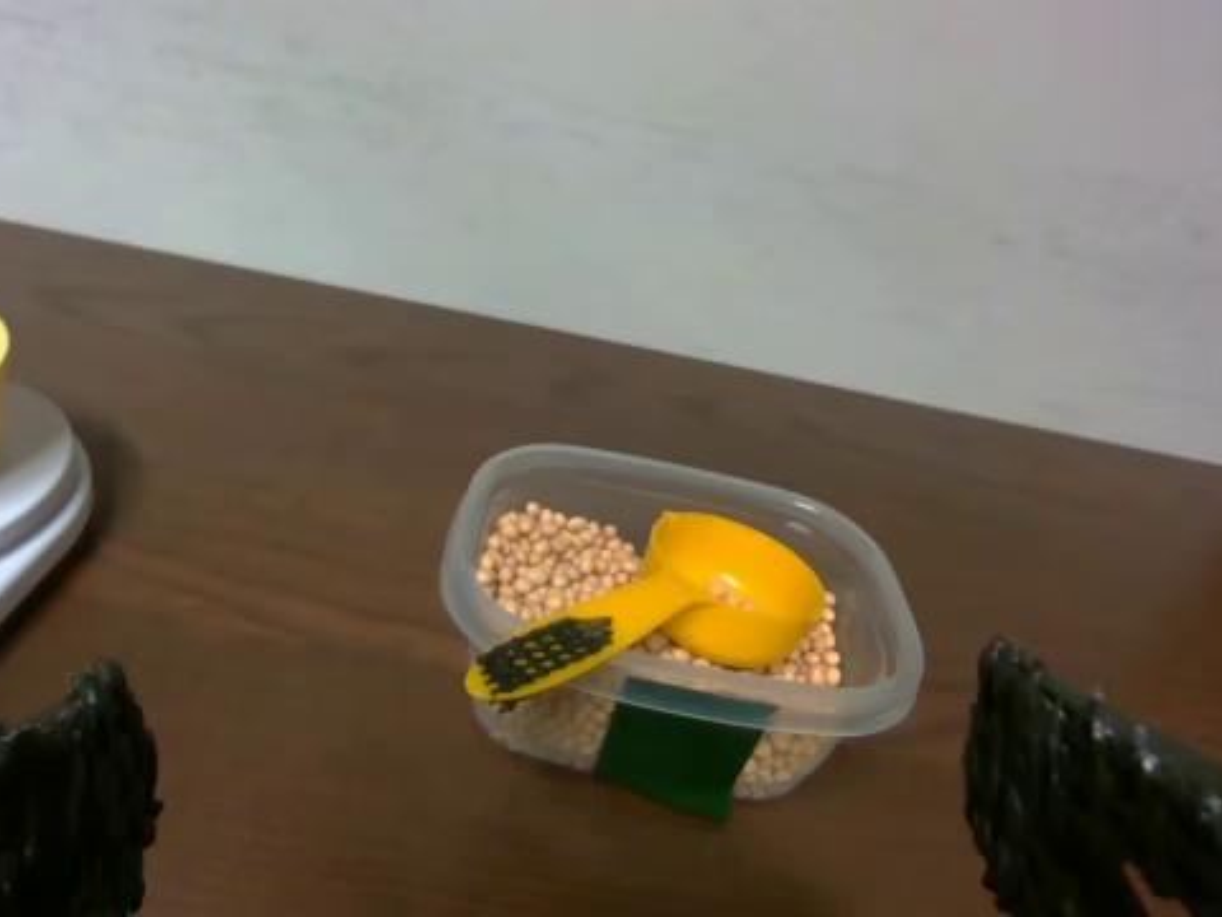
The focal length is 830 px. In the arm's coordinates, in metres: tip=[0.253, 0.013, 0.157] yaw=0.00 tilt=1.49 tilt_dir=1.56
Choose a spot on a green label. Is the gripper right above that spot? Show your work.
Green label: at (675, 762)
Where the gripper would land: below the picture
Gap right in the picture ~ 0.065 m
Gap up in the picture ~ 0.121 m
Picture right, in the arm's axes = (cos(yaw), sin(yaw)) = (cos(0.00), sin(0.00)) = (1.000, 0.000)
Picture up, in the arm's axes = (-sin(yaw), cos(yaw)) = (0.000, 1.000)
Move = gap right * picture right + gap up * picture up = 0.065 * (1.000, 0.000) + 0.121 * (0.000, 1.000) = (0.065, 0.121) m
Goal = tip + move = (0.253, 0.013) + (0.065, 0.121) = (0.318, 0.134) m
Length of the move = sqrt(0.065**2 + 0.121**2) = 0.137 m
Lined up (within 0.02 m)? 0.137 >= 0.02, so no
